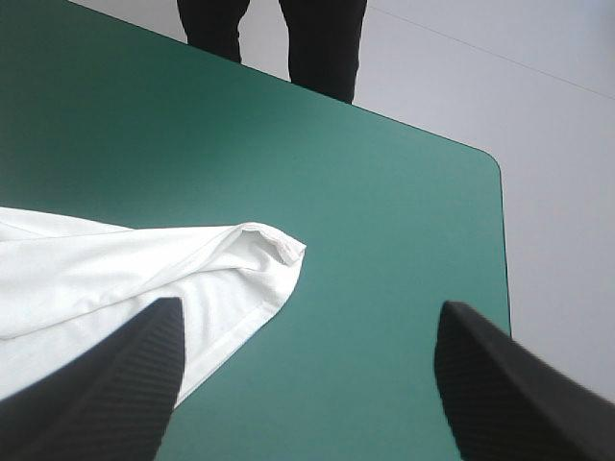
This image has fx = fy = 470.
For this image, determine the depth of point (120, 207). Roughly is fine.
0.52 m.
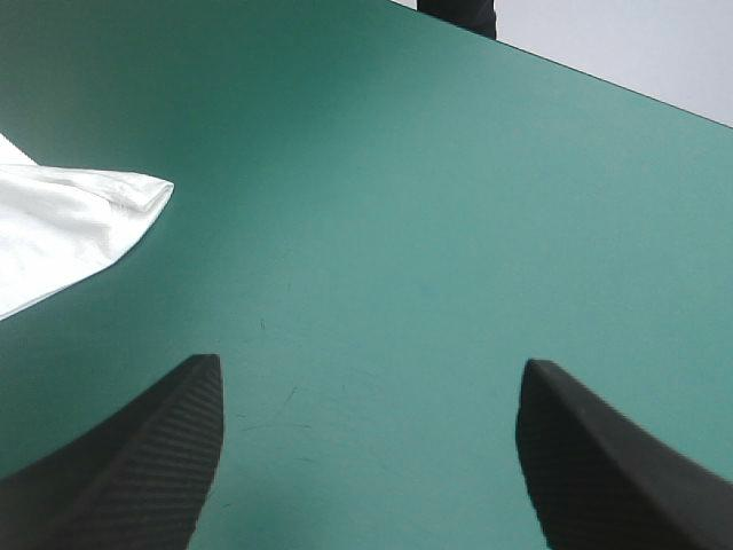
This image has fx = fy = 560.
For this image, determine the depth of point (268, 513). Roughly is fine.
0.37 m.
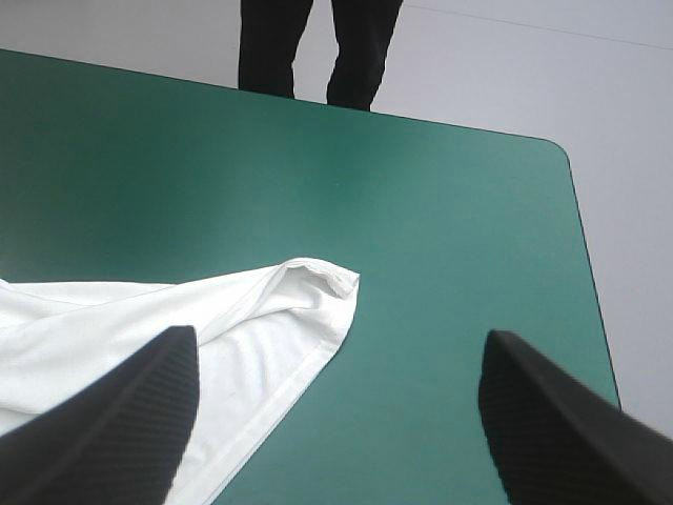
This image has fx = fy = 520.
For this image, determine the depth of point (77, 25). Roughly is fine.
1.97 m.
